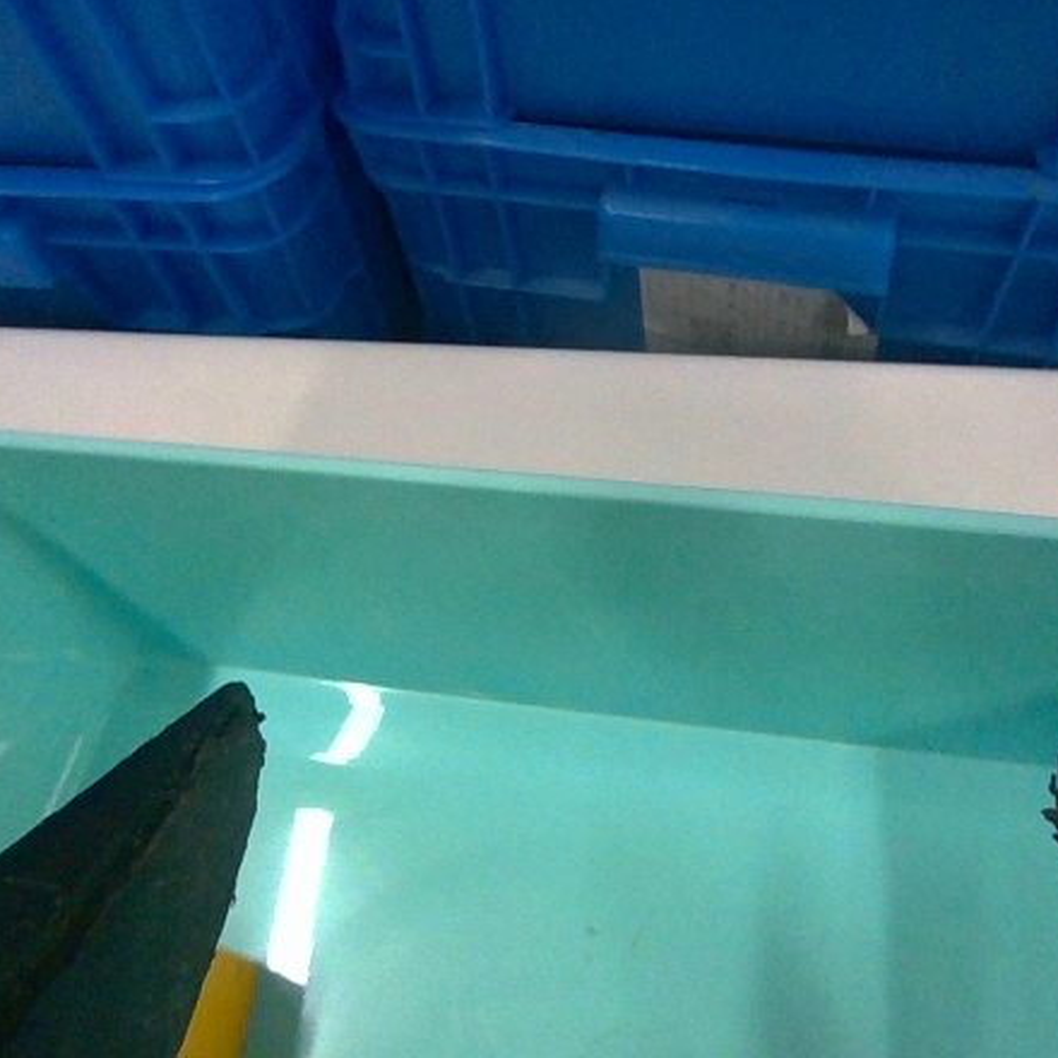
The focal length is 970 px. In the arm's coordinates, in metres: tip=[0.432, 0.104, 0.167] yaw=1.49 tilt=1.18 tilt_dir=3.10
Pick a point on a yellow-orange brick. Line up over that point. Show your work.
Yellow-orange brick: at (224, 1006)
Spot straight below the gripper: (681, 1009)
Error right in the image ≈ -0.104 m
Error up in the image ≈ -0.003 m
Image right, in the arm's axes = (cos(yaw), sin(yaw)) = (cos(1.49), sin(1.49)) = (0.081, 0.997)
Image up, in the arm's axes = (-sin(yaw), cos(yaw)) = (-0.997, 0.081)
Move = error right × image right + error up × image up = -0.104 × (0.081, 0.997) + (-0.003) × (-0.997, 0.081) = (-0.005, -0.104) m
Target = tip + move = (0.432, 0.104) + (-0.005, -0.104) = (0.427, 0.000) m
Distance to move = √((-0.005)² + (-0.104)²) = 0.104 m
Lined up before the move (within 0.02 m)? 0.104 ≥ 0.02, so no
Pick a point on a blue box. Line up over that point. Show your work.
Blue box: at (749, 49)
Spot straight below the gripper: (681, 1009)
Error right in the image ≈ 0.037 m
Error up in the image ≈ 0.260 m
Image right, in the arm's axes = (cos(yaw), sin(yaw)) = (cos(1.49), sin(1.49)) = (0.081, 0.997)
Image up, in the arm's axes = (-sin(yaw), cos(yaw)) = (-0.997, 0.081)
Move = error right × image right + error up × image up = 0.037 × (0.081, 0.997) + 0.260 × (-0.997, 0.081) = (-0.256, 0.058) m
Target = tip + move = (0.432, 0.104) + (-0.256, 0.058) = (0.176, 0.162) m
Distance to move = √((-0.256)² + 0.058²) = 0.262 m
Lined up before the move (within 0.02 m)? 0.262 ≥ 0.02, so no
